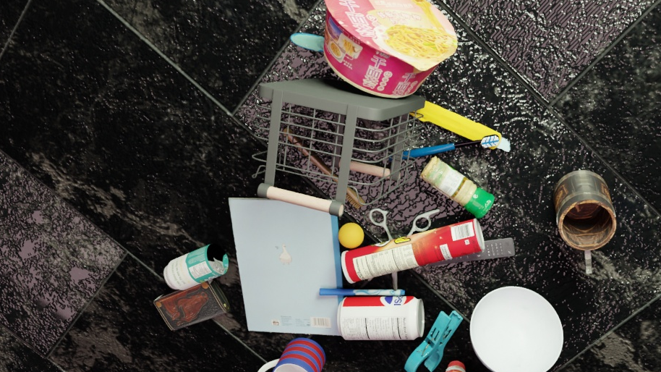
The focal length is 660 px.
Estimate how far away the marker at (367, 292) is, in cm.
109.4
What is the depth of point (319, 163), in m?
1.01
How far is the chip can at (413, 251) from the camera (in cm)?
101.6
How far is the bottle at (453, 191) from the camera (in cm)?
97.9
